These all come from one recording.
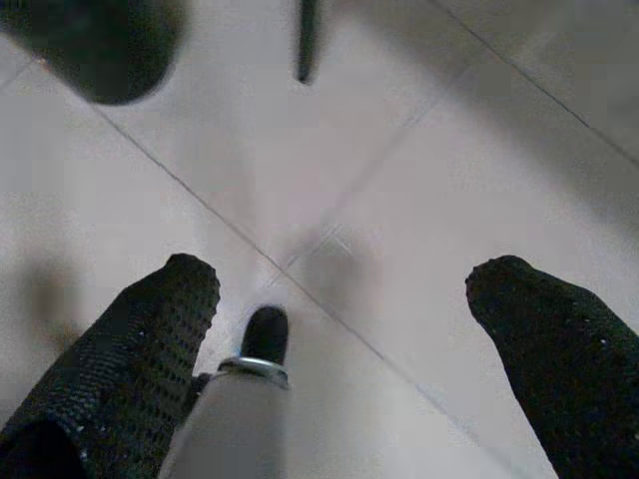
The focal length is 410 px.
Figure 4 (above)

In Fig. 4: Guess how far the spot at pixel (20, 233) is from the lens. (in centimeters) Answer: 61.4 cm
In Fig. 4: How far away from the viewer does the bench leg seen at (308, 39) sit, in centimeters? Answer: 58.8 cm
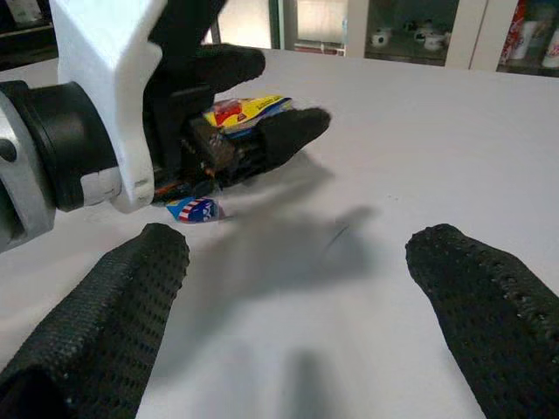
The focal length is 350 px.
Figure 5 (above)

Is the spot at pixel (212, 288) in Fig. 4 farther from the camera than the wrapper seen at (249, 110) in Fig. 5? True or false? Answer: False
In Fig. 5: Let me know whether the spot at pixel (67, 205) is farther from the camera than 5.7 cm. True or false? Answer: True
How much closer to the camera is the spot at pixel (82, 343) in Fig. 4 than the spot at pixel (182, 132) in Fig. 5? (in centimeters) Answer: 9.2 cm
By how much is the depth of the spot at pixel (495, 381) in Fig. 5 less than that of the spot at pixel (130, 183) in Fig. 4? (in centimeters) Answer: 56.5 cm
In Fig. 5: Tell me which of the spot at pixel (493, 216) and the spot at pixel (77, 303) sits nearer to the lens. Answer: The spot at pixel (77, 303)
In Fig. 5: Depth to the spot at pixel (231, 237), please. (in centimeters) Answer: 23.8 cm
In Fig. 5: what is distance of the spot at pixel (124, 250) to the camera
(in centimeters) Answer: 8.0 cm
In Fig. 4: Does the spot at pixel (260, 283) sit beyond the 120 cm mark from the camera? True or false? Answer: False
